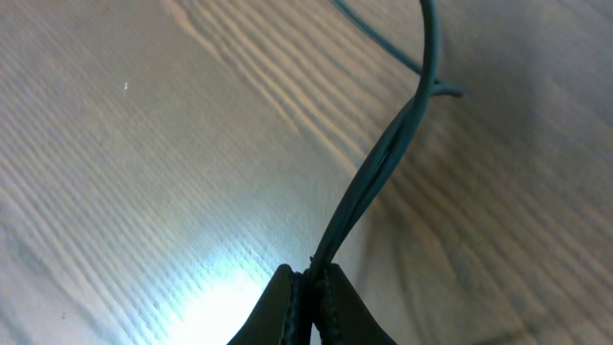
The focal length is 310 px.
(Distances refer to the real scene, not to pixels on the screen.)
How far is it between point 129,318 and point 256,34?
21.7 cm

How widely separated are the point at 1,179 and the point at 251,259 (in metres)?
0.200

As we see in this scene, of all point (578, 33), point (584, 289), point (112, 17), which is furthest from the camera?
point (112, 17)

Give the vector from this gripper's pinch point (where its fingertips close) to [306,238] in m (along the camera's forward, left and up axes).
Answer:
(0.108, 0.000, -0.008)

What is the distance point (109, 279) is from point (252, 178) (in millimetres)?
121

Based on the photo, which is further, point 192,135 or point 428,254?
point 192,135

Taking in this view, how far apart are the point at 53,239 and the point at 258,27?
0.212 m

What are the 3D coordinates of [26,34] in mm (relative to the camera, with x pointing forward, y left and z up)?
(245, 225, 112)

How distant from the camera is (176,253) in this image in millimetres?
210

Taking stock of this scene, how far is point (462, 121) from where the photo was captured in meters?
0.205

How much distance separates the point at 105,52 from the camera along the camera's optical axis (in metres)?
0.237

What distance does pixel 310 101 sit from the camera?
216 millimetres

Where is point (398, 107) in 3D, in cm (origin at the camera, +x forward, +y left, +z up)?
(21.0, -6.1, 4.5)

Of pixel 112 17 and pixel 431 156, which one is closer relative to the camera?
pixel 431 156

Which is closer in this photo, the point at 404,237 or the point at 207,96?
the point at 404,237

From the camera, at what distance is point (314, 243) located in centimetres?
20.2

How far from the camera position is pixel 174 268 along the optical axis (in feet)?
0.685

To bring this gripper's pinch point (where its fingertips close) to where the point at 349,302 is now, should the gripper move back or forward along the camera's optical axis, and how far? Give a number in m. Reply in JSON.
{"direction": "back", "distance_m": 0.025}

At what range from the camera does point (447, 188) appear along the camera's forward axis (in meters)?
0.200

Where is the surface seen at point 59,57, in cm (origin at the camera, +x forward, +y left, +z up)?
(24.0, 19.4, 9.1)

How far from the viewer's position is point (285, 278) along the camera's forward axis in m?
0.082

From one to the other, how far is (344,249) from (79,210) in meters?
0.190

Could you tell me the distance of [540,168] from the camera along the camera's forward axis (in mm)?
196

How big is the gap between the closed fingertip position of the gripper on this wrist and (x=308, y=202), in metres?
0.112

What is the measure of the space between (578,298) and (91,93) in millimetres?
356

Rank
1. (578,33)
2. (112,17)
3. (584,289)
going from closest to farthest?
(584,289), (578,33), (112,17)

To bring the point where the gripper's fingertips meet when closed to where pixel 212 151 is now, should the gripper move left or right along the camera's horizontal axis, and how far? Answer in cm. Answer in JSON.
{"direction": "left", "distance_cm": 6.7}
